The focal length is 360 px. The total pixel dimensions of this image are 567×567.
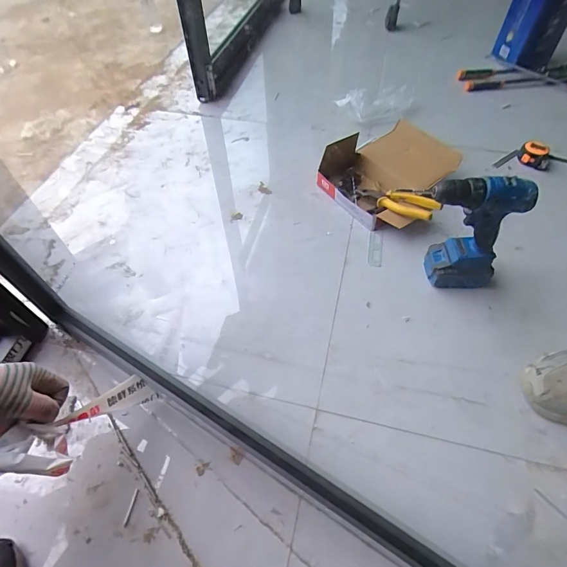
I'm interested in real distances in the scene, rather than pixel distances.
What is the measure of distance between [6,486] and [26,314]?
10.72 inches

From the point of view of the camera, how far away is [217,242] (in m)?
0.807

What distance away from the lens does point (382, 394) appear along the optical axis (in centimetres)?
60.2

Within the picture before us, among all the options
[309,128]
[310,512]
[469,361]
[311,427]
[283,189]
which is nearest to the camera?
[310,512]

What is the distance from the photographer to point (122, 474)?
1.761 ft

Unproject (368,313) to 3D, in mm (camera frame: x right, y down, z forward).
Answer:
(163, 57, 689)

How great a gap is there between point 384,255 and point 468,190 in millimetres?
244

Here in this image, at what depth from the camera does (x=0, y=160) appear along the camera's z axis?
3.183ft

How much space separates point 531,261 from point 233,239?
652 mm

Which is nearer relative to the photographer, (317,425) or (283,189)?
(317,425)

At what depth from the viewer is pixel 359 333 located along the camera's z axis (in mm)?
664

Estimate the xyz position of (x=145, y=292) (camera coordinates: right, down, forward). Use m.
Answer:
(-0.278, 0.019, 0.727)

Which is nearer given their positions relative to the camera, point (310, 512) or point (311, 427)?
point (310, 512)

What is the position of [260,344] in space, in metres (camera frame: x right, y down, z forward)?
(-0.041, 0.110, 0.652)

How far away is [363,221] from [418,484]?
52.6cm

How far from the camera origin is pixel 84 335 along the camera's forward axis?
598mm

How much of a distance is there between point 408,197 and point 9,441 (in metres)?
0.809

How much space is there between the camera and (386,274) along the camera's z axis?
2.477ft

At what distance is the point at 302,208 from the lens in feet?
2.828

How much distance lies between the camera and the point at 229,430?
1.606 ft

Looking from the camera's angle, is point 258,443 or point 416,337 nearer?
point 258,443

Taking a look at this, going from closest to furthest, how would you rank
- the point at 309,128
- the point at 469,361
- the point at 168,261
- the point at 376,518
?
the point at 376,518 → the point at 469,361 → the point at 168,261 → the point at 309,128

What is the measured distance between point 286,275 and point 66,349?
0.434 metres
